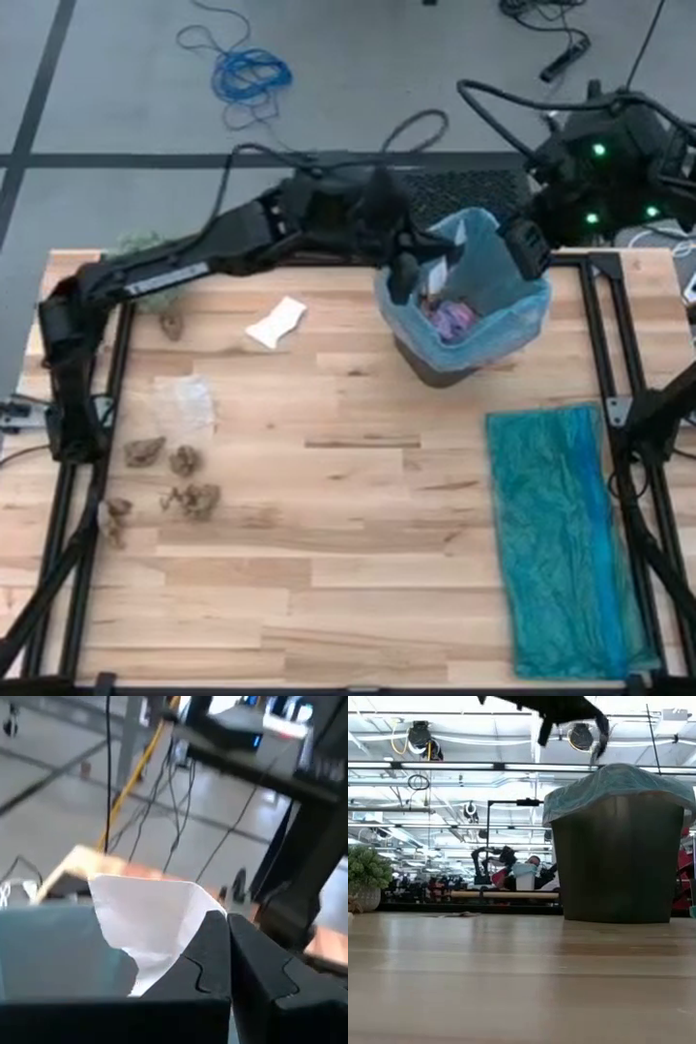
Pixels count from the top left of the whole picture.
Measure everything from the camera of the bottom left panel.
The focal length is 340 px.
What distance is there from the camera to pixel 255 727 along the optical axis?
0.740 meters

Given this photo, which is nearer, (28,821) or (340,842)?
(340,842)

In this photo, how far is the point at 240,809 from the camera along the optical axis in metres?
2.815

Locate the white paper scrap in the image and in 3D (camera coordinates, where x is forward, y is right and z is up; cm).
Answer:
[159,916], at (14.0, -0.6, -1.9)

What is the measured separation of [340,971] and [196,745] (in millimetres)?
551

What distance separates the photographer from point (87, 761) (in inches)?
109.01

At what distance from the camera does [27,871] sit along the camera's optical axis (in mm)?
1715

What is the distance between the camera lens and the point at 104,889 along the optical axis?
13.8 cm

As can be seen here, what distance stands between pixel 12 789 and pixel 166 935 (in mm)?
2422

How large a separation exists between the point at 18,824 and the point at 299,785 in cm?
171.0

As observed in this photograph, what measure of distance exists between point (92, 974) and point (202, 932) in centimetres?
25.9

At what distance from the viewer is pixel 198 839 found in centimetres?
228.5

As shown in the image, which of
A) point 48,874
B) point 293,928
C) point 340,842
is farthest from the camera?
point 48,874

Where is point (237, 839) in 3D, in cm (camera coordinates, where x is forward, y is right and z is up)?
(241.0, 46.2, 21.7)

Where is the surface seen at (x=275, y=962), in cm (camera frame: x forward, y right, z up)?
(7.0, 2.2, -1.9)

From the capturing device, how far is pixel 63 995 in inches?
12.70

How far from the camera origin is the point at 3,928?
0.278 meters
